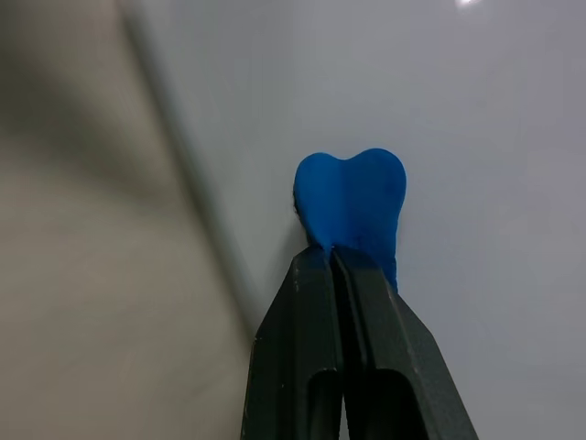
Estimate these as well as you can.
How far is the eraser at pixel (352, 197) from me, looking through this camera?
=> 11.0 centimetres, roughly.
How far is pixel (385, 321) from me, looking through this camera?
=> 6.5 centimetres, roughly.
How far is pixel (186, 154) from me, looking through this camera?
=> 14.8 centimetres, roughly.
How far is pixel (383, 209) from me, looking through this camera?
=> 10.8 centimetres, roughly.
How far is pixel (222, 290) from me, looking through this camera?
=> 13.7 centimetres, roughly.
